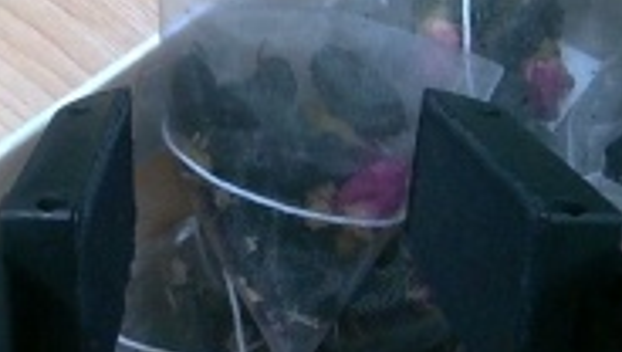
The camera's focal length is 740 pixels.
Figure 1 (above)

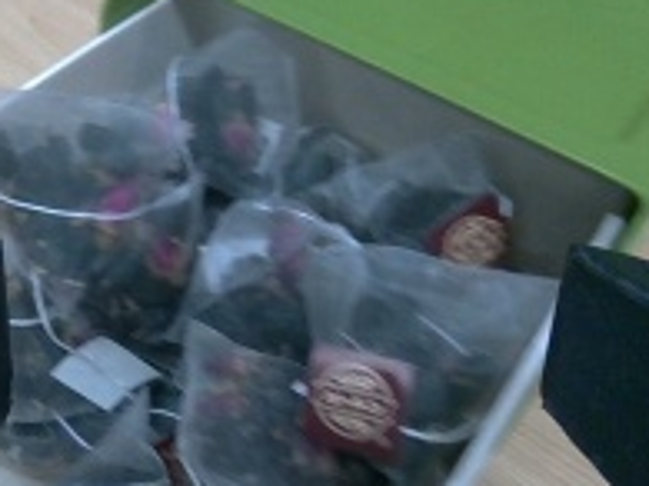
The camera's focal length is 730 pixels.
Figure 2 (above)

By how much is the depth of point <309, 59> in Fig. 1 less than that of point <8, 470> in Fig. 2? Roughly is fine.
8 cm
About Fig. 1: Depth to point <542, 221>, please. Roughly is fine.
7 cm
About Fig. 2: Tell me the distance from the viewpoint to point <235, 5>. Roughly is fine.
19 cm
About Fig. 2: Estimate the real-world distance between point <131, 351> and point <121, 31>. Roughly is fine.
9 cm
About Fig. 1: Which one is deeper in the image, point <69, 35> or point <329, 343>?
point <69, 35>
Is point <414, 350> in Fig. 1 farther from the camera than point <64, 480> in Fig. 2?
no
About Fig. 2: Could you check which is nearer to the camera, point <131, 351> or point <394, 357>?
point <394, 357>
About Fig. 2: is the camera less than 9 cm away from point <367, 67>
no
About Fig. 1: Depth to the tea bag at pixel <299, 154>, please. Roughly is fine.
10 cm
